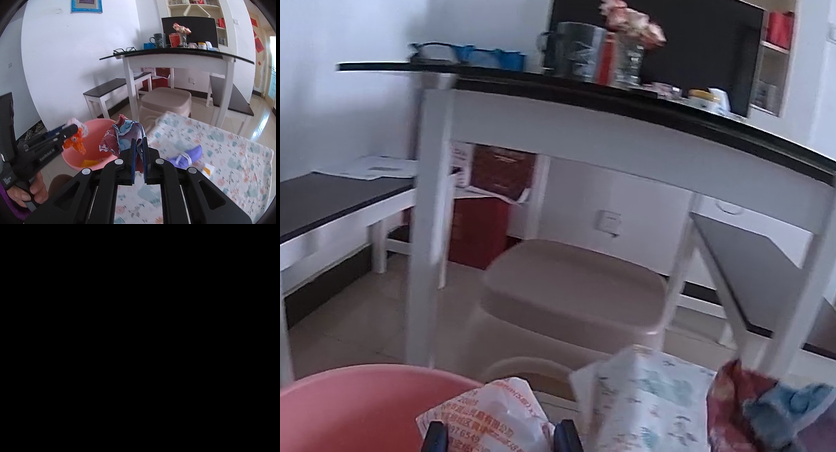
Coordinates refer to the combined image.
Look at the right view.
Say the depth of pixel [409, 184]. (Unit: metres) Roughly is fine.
It's 1.12m away.
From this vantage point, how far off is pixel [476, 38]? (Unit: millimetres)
The camera is 1729mm from pixel [476, 38].
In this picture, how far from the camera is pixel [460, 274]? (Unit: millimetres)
I'd estimate 1681mm.
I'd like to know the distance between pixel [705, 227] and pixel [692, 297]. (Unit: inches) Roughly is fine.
Around 23in.
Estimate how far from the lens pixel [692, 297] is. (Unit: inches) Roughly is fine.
Approximately 72in.
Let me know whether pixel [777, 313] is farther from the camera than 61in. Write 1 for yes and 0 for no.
0
